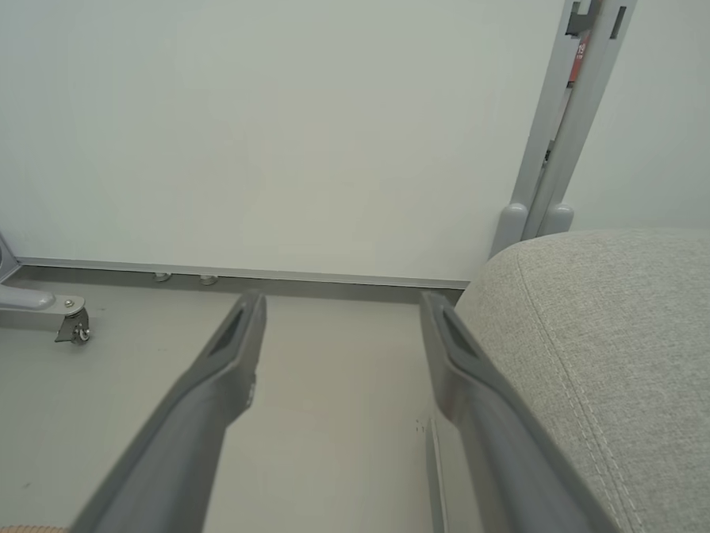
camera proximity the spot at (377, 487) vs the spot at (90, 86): the spot at (377, 487)
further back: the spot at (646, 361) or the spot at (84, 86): the spot at (84, 86)
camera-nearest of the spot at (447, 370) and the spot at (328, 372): the spot at (447, 370)
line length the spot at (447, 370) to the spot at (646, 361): 8.7 inches
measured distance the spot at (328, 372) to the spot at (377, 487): 8.6 inches
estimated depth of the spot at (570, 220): 26.4 inches
